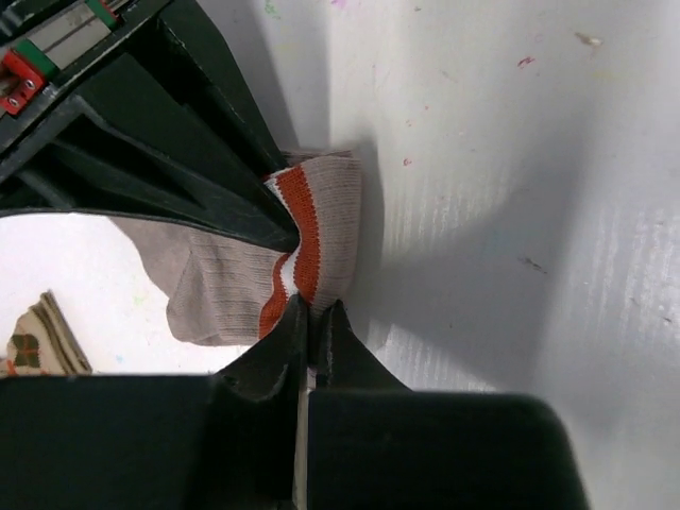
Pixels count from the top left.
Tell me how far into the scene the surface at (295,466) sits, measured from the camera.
6.8 centimeters from the camera.

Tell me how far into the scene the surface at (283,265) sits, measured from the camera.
14.4 centimeters from the camera.

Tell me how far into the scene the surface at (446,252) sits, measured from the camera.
13.3 centimeters from the camera.

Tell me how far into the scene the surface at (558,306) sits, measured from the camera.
11.8 centimeters from the camera.

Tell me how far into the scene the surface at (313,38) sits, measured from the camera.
14.3 centimeters from the camera.

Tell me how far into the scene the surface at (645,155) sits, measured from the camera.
10.0 centimeters from the camera.

